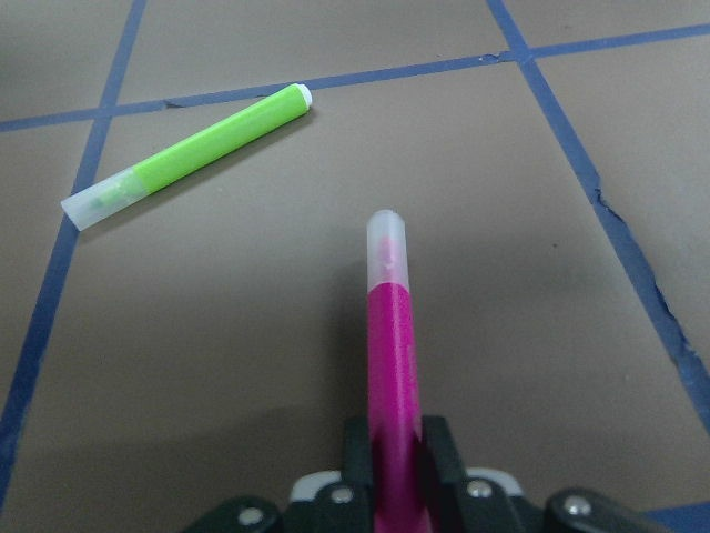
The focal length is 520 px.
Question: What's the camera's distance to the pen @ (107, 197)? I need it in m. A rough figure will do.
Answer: About 0.24 meters.

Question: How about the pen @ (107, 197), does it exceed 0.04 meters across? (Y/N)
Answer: N.

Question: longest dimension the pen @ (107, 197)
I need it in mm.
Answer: About 131 millimeters.

